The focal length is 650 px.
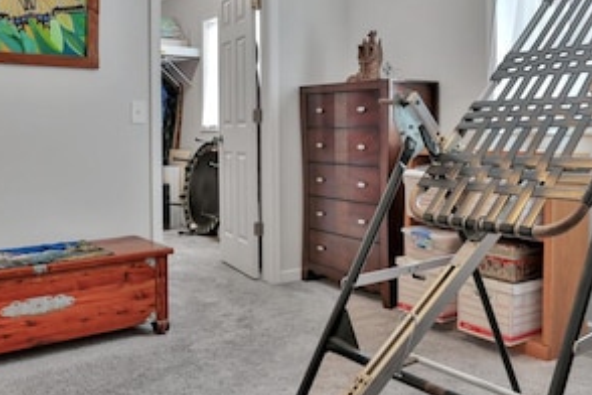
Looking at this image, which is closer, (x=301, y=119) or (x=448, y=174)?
(x=448, y=174)

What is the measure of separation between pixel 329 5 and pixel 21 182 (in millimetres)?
2346

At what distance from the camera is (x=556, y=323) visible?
2935mm

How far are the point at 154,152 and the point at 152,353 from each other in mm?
1256

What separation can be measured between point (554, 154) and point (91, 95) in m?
2.87

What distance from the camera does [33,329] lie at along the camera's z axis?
3.12m

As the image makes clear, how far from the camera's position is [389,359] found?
1438mm

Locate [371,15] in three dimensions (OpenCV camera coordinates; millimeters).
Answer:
(534, -1281, 4437)

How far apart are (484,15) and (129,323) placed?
8.26 feet

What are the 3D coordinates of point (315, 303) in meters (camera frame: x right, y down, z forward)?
(0.13, 0.61, 3.96)

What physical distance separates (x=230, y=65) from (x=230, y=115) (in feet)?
1.21

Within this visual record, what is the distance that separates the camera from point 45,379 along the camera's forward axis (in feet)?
9.52

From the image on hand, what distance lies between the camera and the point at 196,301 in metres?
4.09

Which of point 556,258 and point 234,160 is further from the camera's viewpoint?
point 234,160

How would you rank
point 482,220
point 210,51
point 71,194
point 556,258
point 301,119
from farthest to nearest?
1. point 210,51
2. point 301,119
3. point 71,194
4. point 556,258
5. point 482,220

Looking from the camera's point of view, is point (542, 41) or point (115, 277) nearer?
point (542, 41)

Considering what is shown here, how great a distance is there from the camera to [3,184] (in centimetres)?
353

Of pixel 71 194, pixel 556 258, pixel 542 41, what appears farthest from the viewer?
pixel 71 194

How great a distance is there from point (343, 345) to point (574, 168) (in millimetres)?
763

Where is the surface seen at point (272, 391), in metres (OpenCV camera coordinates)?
(-0.08, 0.75, 2.67)

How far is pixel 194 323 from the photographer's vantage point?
363 cm

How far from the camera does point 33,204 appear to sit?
11.9 ft

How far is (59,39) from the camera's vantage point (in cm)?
359
